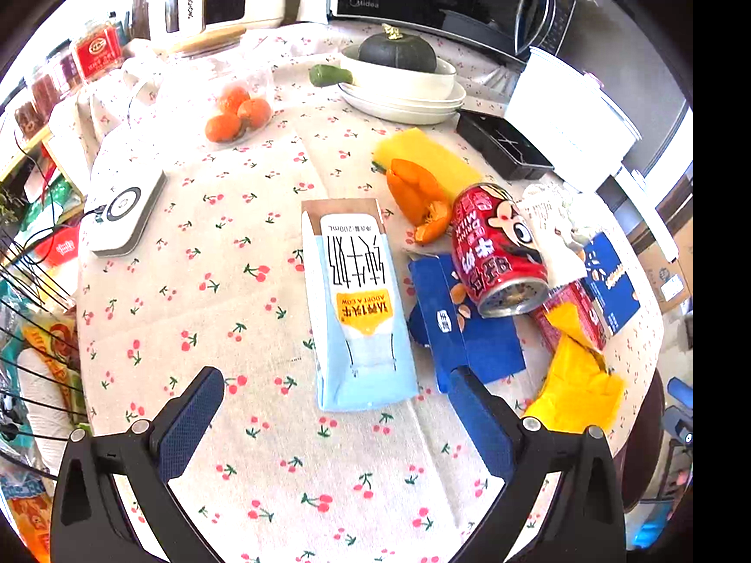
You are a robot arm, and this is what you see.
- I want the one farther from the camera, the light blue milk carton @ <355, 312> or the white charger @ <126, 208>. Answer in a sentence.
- My answer is the white charger.
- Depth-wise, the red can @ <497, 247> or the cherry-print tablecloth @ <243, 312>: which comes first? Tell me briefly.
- The red can, I think.
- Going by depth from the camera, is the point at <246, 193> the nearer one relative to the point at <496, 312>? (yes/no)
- no
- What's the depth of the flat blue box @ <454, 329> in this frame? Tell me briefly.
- Around 14.8 centimeters.
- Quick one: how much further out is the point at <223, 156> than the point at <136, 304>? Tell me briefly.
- Around 7.1 centimeters, I think.
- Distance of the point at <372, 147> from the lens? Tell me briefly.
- Roughly 24.4 centimeters from the viewpoint.
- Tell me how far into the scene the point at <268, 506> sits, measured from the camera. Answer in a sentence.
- That's 11.1 centimeters.
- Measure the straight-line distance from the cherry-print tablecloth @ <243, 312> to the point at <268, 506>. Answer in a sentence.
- The distance is about 12.1 centimeters.
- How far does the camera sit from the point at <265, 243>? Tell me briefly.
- Approximately 18.3 centimeters.
